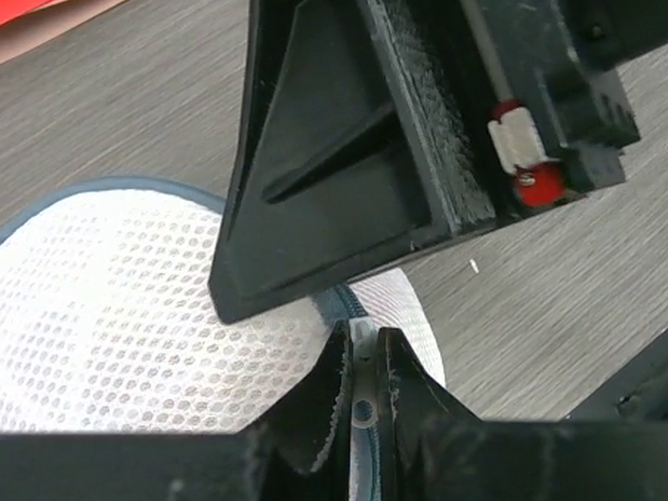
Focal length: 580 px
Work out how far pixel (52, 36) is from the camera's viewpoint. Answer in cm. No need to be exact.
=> 38 centimetres
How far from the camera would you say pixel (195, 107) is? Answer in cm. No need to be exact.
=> 37 centimetres
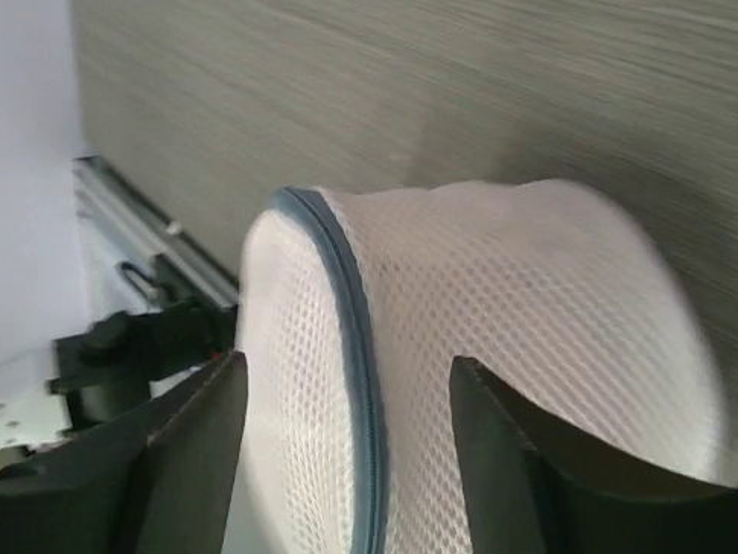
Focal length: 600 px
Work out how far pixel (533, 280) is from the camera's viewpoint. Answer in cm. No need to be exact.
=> 20 centimetres
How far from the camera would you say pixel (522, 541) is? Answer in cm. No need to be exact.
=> 7 centimetres
